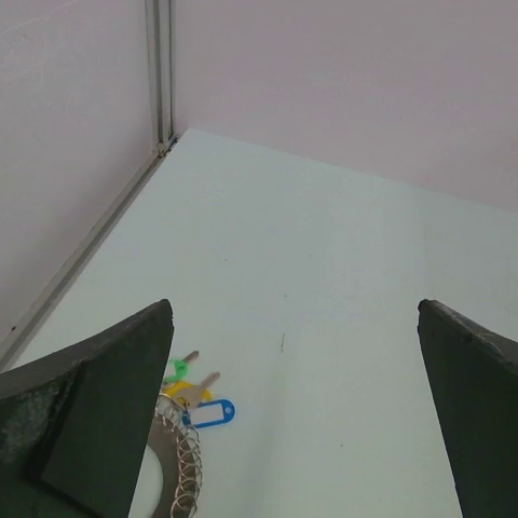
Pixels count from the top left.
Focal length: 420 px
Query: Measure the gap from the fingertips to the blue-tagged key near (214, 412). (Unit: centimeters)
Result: approximately 28.8 centimetres
